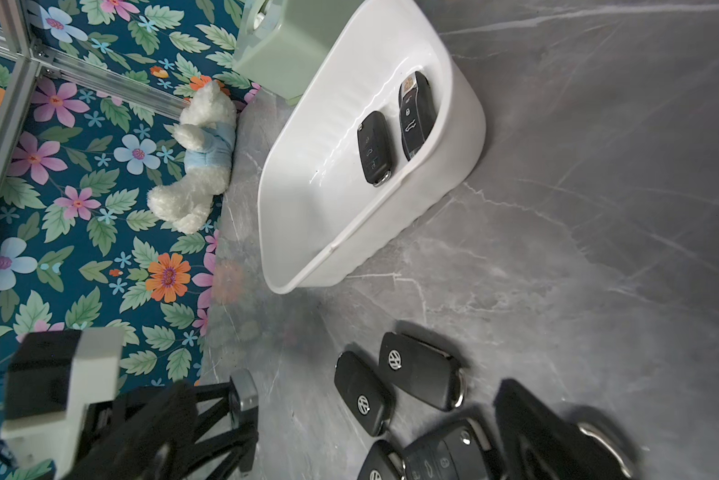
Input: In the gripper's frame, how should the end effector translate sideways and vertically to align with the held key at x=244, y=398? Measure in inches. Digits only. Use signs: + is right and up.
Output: [-2.6, -4.6]
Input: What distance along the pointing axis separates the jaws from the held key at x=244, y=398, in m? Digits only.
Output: 0.081
